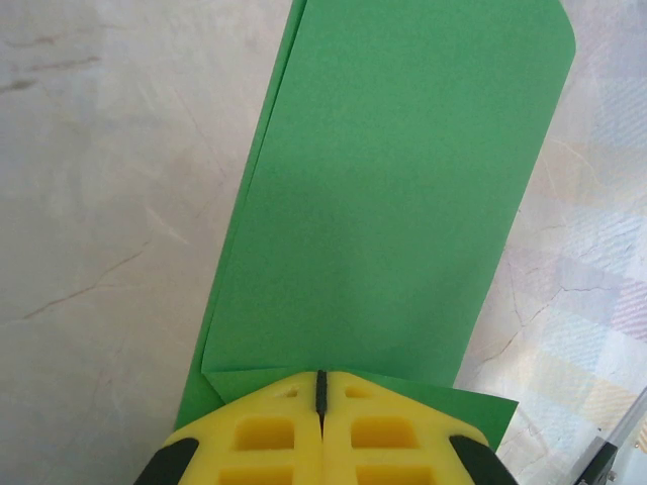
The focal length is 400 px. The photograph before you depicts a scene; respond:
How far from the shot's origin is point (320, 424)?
2.61 inches

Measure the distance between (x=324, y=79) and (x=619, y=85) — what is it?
151 millimetres

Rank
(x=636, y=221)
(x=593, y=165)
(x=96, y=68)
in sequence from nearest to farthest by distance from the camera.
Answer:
1. (x=96, y=68)
2. (x=593, y=165)
3. (x=636, y=221)

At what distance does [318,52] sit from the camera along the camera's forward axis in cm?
6.8

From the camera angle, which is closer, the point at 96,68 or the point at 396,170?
the point at 96,68

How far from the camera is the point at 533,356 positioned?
188mm

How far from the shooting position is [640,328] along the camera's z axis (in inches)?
13.73

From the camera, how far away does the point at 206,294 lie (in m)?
0.07

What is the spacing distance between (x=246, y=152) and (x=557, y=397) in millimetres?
259

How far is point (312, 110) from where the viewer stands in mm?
71

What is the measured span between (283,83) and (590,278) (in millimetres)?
214

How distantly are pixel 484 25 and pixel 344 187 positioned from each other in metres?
0.06

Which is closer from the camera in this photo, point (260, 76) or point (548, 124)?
point (260, 76)

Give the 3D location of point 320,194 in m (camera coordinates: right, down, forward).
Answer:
(0.001, -0.010, 0.078)

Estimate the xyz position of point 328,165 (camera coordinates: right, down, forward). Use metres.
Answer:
(0.002, -0.015, 0.077)

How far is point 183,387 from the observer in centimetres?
7.2

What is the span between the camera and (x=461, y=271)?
0.12 m

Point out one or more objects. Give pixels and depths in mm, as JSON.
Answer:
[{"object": "paper", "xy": [394, 201], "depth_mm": 92}]
